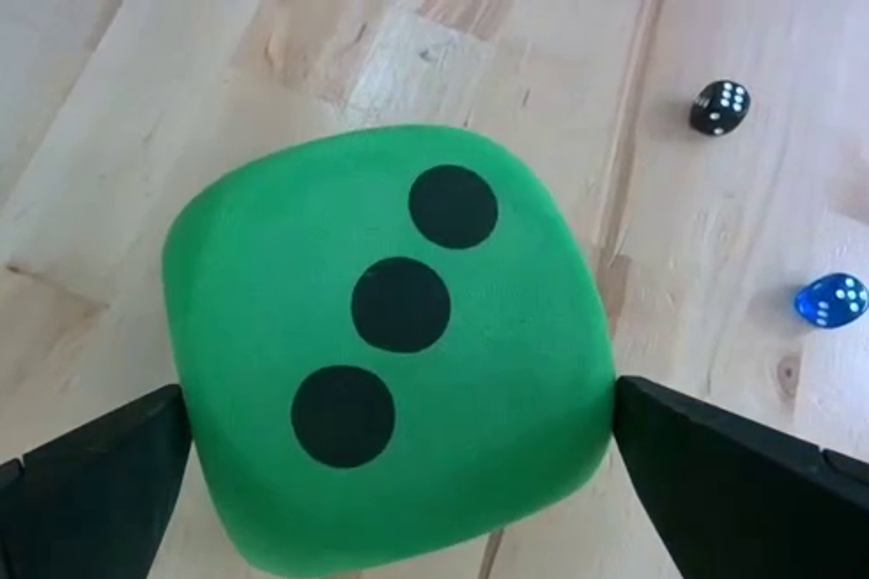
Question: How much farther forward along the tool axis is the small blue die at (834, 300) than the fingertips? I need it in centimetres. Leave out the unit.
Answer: 8.2

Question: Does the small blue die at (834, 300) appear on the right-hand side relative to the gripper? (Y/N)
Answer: Y.

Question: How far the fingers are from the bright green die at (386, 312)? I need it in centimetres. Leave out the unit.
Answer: 2.2

